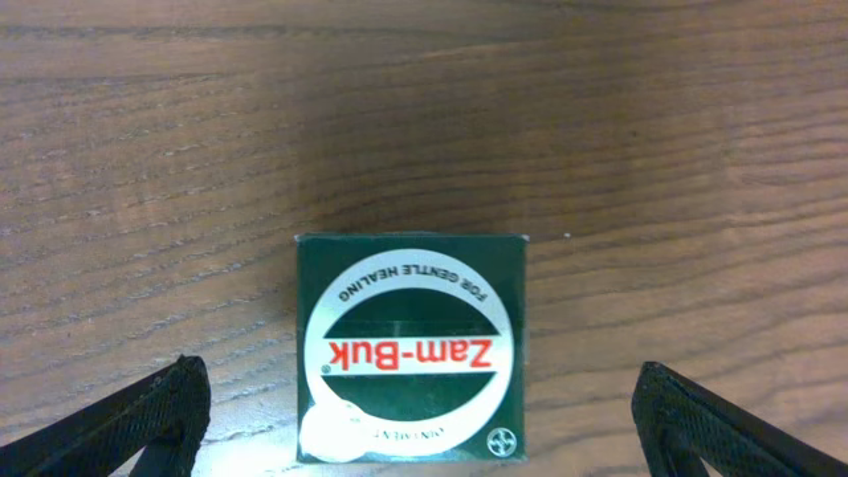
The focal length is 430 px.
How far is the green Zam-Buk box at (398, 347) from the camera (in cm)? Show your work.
True span ≈ 6.0 cm
Edge pixels: (297, 347), (522, 347)
Span in pixels = 522 − 297 = 225 px
Depth = focal length × true span / span in pixels = 430 × 6.0 / 225 = 11.5 cm
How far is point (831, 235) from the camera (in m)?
0.149
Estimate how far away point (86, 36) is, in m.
0.133
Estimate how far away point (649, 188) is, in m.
0.145
